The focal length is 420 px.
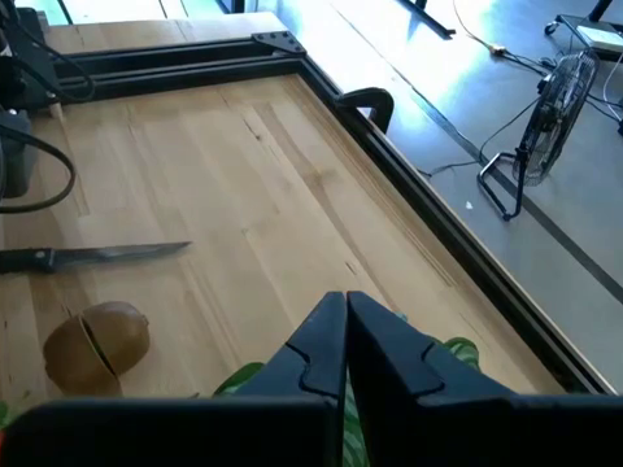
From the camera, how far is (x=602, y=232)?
177.1 cm

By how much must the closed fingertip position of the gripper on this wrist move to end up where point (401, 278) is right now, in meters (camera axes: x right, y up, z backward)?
(0.074, -0.023, -0.284)

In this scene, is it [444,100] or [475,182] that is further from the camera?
[444,100]

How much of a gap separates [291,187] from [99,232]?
18.9cm

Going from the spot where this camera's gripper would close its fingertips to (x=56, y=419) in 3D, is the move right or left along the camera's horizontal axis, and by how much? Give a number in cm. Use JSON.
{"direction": "left", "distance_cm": 3.1}

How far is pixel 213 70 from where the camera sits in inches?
20.96

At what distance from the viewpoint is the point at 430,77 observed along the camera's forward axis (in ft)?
7.765

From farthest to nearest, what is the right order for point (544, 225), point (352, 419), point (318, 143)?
1. point (544, 225)
2. point (318, 143)
3. point (352, 419)

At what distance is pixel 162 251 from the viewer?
36.8 centimetres

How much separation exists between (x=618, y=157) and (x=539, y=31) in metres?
1.414

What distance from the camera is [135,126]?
46.4 centimetres

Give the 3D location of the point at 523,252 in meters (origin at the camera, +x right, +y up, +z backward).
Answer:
(0.819, -0.073, -1.617)

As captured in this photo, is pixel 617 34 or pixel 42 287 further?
pixel 617 34

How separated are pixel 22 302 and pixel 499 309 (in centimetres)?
40.1

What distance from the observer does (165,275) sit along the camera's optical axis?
1.161 feet

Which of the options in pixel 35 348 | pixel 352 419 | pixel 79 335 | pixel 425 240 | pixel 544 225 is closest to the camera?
pixel 352 419

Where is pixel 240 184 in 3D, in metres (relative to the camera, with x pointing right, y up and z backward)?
(-0.073, 0.050, -0.435)

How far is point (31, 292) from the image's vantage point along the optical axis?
0.324m

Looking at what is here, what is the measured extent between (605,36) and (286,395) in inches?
143.08

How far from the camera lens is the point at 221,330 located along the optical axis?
33.2 cm

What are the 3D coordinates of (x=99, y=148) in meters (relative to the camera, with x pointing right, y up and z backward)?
(-0.220, 0.088, -0.433)

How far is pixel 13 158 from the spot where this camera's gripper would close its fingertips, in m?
0.261

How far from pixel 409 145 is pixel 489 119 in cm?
57.2

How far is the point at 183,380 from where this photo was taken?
0.302 meters

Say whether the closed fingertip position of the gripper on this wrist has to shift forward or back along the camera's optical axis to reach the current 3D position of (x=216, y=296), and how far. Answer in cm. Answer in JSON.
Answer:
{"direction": "forward", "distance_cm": 24.0}

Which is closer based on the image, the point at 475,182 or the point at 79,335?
the point at 79,335

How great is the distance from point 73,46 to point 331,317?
59.6 cm
